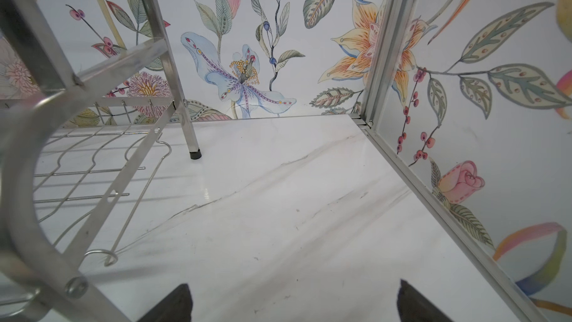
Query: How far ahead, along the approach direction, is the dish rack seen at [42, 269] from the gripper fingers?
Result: 5 millimetres
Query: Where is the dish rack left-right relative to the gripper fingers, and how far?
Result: 110 millimetres left
